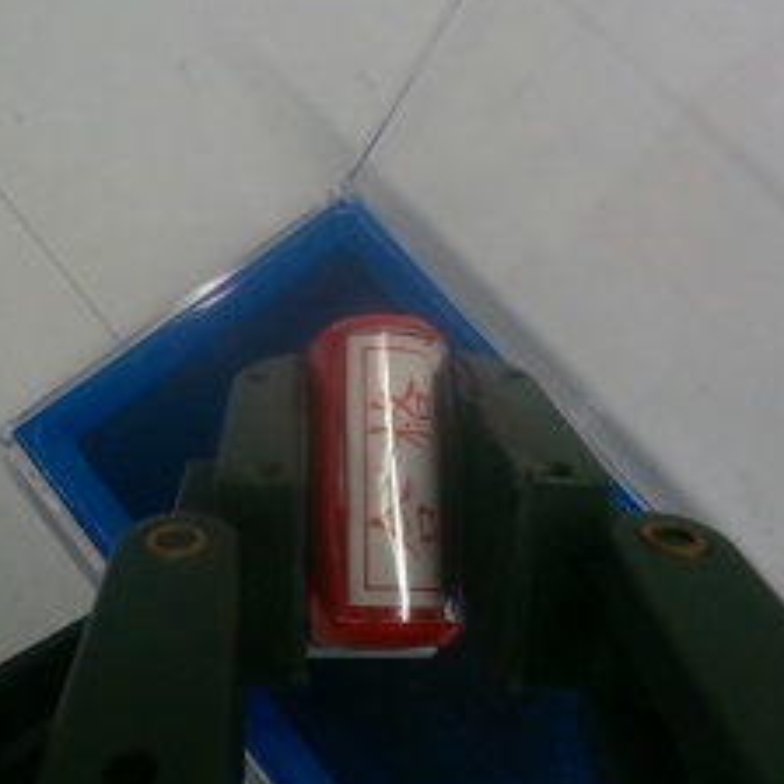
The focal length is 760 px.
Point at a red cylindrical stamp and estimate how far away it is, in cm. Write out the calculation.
Position in the image: (376, 358)
Endpoints: (378, 316), (387, 648)
Apparent span = √((387 - 378)² + (648 - 316)²) = 332 px
True span ≈ 4.0 cm
Depth = focal length · true span / apparent span = 760 · 4.0 / 332 = 9.2 cm
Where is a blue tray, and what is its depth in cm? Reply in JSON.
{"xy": [400, 726], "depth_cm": 12.9}
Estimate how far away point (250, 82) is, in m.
0.186
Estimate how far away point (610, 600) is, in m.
0.068
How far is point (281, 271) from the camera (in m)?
0.152
